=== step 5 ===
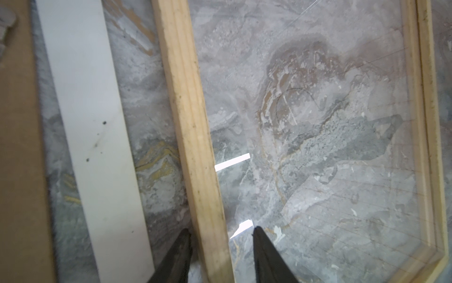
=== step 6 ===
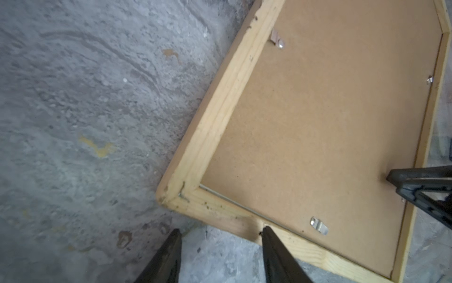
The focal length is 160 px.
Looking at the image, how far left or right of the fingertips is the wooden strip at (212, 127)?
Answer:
0.4 cm left
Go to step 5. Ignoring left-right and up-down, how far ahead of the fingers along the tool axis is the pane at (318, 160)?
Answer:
6.2 cm
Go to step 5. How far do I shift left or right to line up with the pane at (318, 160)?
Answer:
9.0 cm right
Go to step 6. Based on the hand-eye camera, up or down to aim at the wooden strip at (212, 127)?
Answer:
Up
